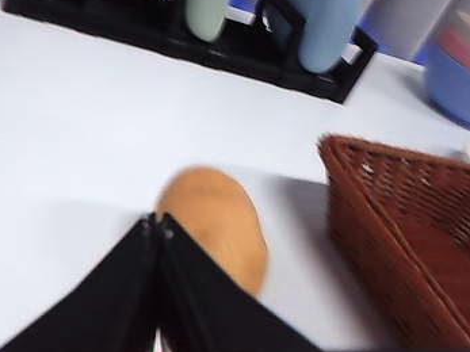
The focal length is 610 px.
Expressed in the hand's own frame, the displacement to the basket at <446, 252> is 229 millimetres to the right, 204 millimetres down and 303 millimetres forward.
The left-right offset of the potato at <221, 226> with respect to the end effector is 33 millimetres to the right.
The axial distance from the jaws to the potato at <221, 226> is 155 millimetres.
